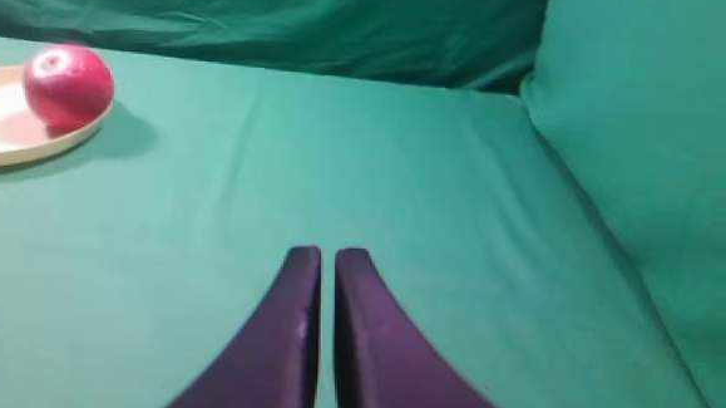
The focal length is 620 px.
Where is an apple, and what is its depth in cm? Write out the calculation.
Location: (67, 78)
Edge pixels: (48, 49), (88, 122)
Apparent size = √((88 - 48)² + (122 - 49)²) = 83 px
Actual size ≈ 7.7 cm
Distance from the camera = focal length · actual size / apparent size = 620 · 7.7 / 83 = 57.5 cm
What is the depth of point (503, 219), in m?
0.527
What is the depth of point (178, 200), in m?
0.518
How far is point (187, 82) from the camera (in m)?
0.716
